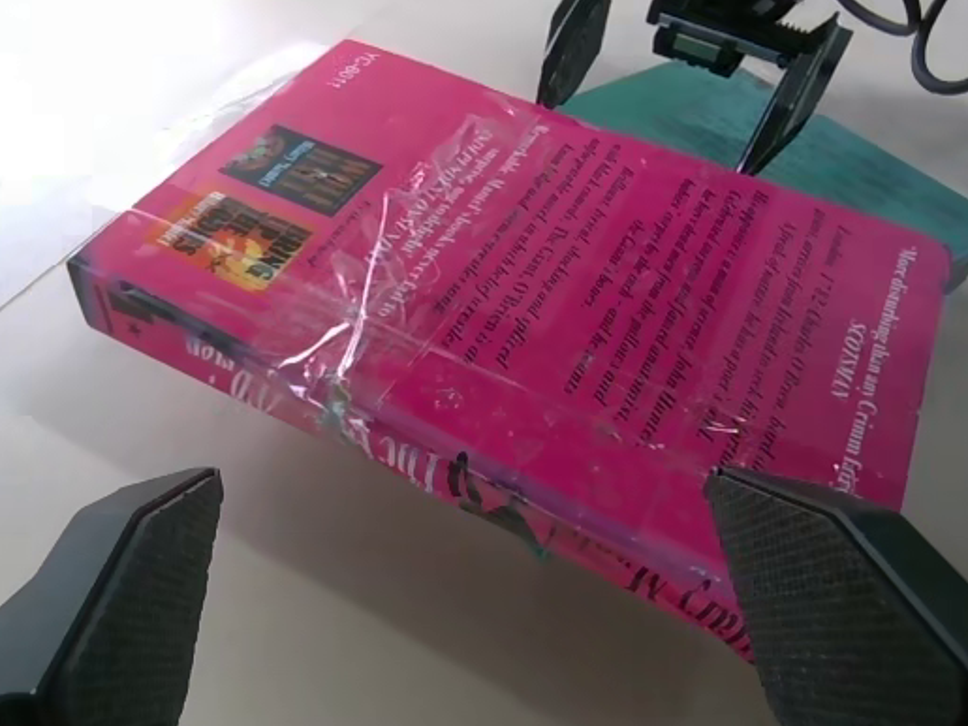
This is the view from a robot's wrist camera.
Query: Estimate the distance between the camera and the pink book.
Result: Approx. 212 mm
Query: The length of the pink book is what?
Result: Approx. 229 mm
